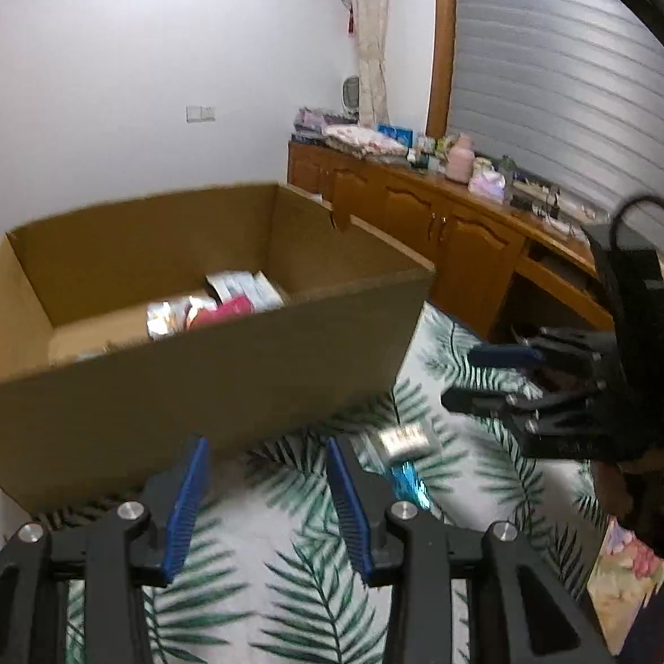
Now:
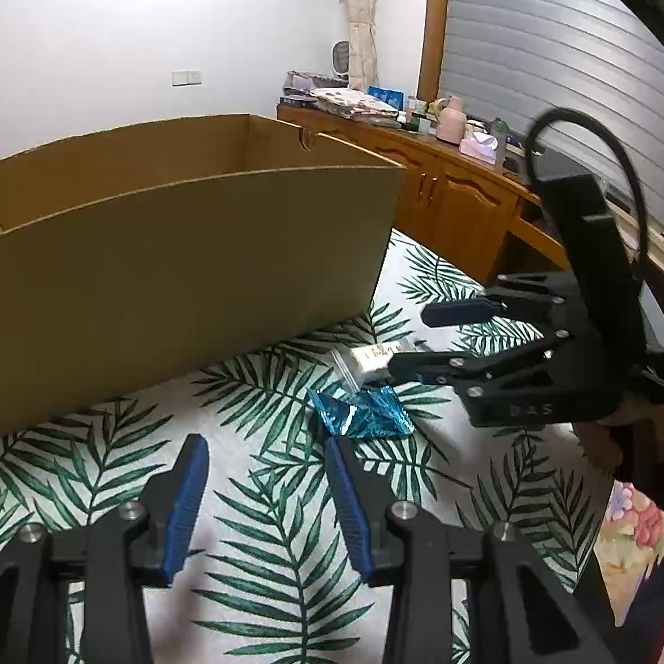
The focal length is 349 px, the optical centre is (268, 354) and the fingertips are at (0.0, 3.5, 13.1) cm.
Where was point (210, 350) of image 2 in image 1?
[250, 431]
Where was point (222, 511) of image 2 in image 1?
[272, 579]
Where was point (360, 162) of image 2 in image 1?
[394, 266]
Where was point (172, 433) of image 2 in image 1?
[223, 511]
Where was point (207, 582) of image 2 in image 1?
[261, 637]
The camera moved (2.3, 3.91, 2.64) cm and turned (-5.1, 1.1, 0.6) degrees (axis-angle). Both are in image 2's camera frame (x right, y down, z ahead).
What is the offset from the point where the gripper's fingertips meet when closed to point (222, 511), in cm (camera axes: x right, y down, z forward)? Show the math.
Same point in image 1: (272, 579)
Lens distortion: too large to triangulate
Depth ≈ 16.2 cm
Right of the camera ≈ -2.3 cm
Down from the camera ≈ 7.9 cm
Offset = (right, down, depth) - fingertips = (-2.3, 7.9, 16.2) - (0.0, 3.5, 13.1) = (-2.3, 4.4, 3.1) cm
Between the fingers? no
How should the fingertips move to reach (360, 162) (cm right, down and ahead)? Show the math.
Same point in image 1: (394, 266)
Lens distortion: too large to triangulate
Depth ≈ 20.7 cm
Right of the camera ≈ 6.3 cm
Down from the camera ≈ -13.2 cm
Offset = (right, down, depth) - fingertips = (6.3, -13.2, 20.7) - (0.0, 3.5, 13.1) = (6.3, -16.7, 7.6) cm
Between the fingers? no
